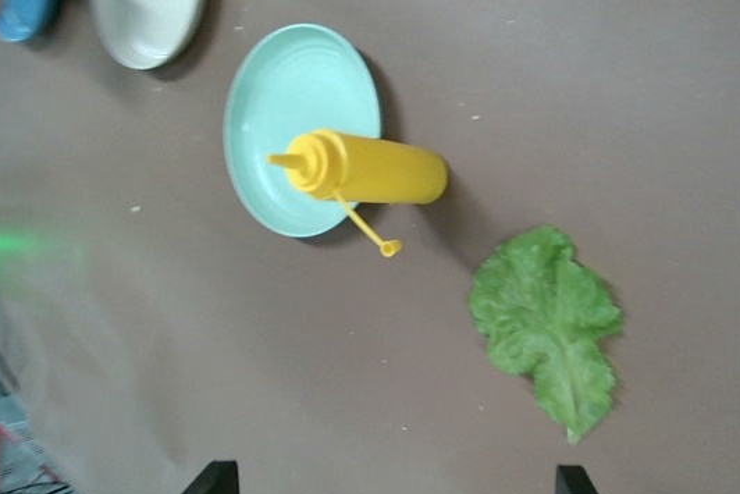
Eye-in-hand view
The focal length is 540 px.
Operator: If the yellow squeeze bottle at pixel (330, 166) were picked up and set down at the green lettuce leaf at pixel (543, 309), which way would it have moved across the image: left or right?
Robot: right
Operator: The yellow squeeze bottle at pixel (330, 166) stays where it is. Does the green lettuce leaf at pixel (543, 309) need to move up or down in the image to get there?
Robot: up
